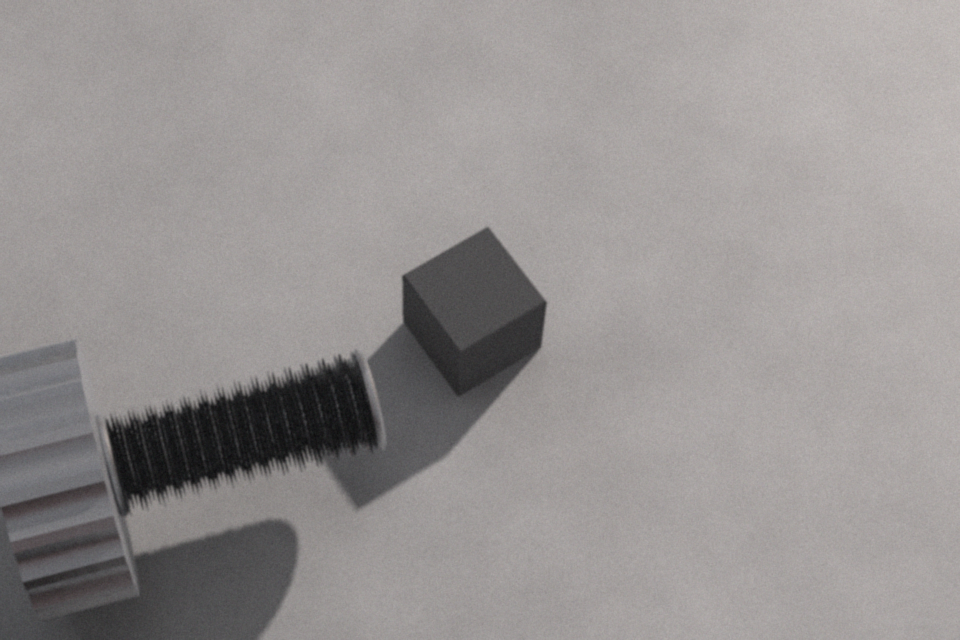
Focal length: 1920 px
The block at (473, 311) is at a depth of thirty-seven centimetres.
The distance from the camera to the bolt at (102, 469) is thirty-two centimetres.
Looking at the spot at (694, 6) and the spot at (213, 575), the one further back is the spot at (694, 6).
Compared with the spot at (94, 584), the spot at (502, 370) is farther from the lens by five centimetres.
Looking through the camera, the spot at (328, 409) is about thirty-four centimetres away.
A string stretched from the spot at (502, 370) to the block at (473, 311) would measure two centimetres.
The estimated distance from the bolt at (102, 469) to the spot at (694, 6) is eighteen centimetres.
